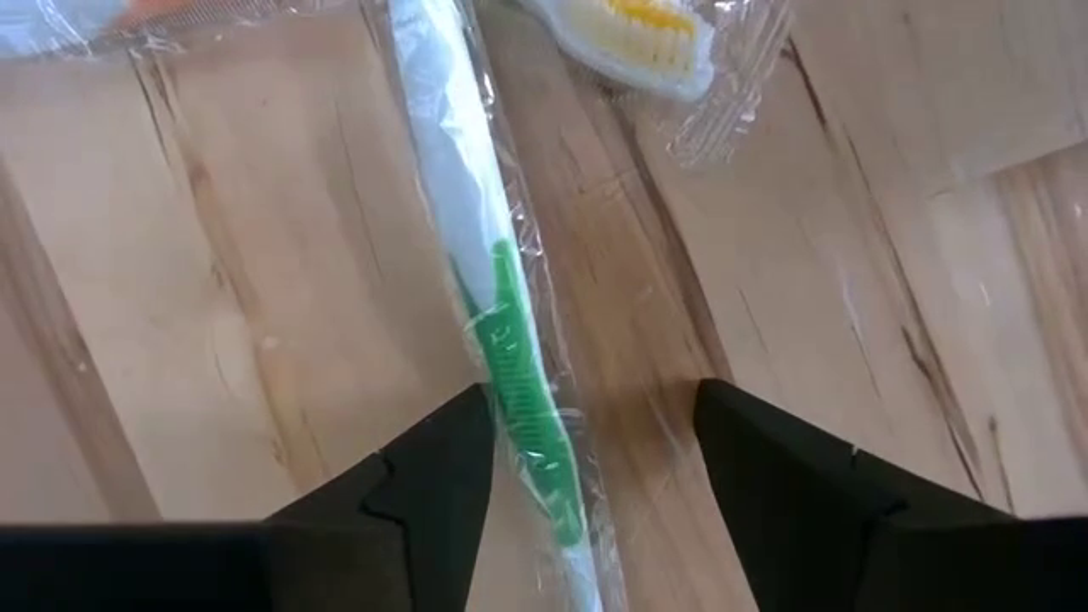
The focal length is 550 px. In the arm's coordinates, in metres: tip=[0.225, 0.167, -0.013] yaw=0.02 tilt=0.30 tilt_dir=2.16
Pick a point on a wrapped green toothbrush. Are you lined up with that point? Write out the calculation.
Wrapped green toothbrush: pixel (510, 357)
Spot straight below the gripper: (607, 400)
Gap right in the picture ~ -0.017 m
Gap up in the picture ~ 0.010 m
Picture right, in the arm's axes = (cos(yaw), sin(yaw)) = (cos(0.02), sin(0.02)) = (1.000, 0.020)
Picture up, in the arm's axes = (-sin(yaw), cos(yaw)) = (-0.020, 1.000)
Move = gap right * picture right + gap up * picture up = -0.017 * (1.000, 0.020) + 0.010 * (-0.020, 1.000) = (-0.017, 0.010) m
New position = tip + move = (0.225, 0.167) + (-0.017, 0.010) = (0.208, 0.177) m
Distance to move = sqrt((-0.017)**2 + 0.010**2) = 0.01972 m
Lined up (within 0.02 m)? 0.01972 < 0.02, so yes
